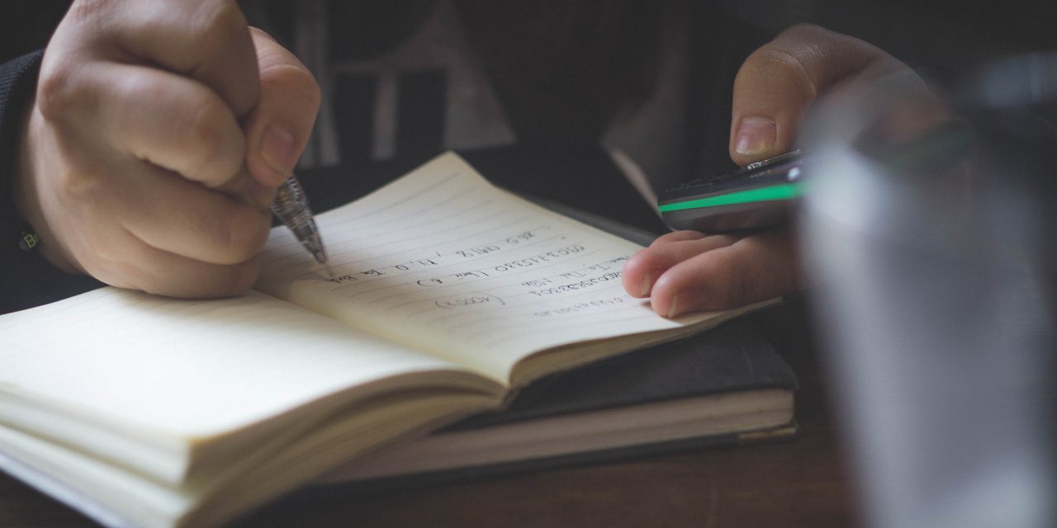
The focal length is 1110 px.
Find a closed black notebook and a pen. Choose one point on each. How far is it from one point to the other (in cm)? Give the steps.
Closed black notebook: at (609, 413), depth ≈ 32.4 cm
Pen: at (298, 217), depth ≈ 40.0 cm
Difference across the image ≈ 12.3 cm
Depth difference = 40.0 − 32.4 = 7.6 cm
Total distance = √(difference across the image² + depth difference²) = √(12.3² + 7.6²) = 14.5 cm
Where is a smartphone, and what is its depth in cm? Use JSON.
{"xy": [737, 198], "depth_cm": 36.8}
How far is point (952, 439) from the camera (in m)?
0.22
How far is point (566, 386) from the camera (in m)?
0.33
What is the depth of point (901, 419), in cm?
22.8
